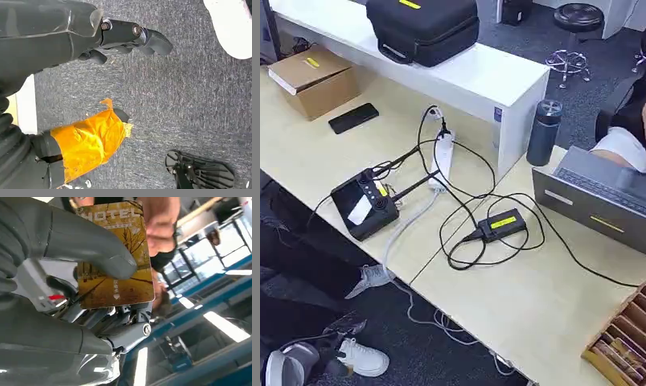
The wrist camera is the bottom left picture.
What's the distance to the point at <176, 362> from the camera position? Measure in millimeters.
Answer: 2137 mm.
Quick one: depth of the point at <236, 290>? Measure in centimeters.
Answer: 393.6 cm.
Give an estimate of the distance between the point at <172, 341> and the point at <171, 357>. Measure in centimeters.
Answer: 20.7 cm.
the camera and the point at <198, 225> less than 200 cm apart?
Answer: No.
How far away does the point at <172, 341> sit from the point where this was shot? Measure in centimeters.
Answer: 221.2 cm.
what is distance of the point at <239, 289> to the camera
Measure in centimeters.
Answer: 392.4 cm.
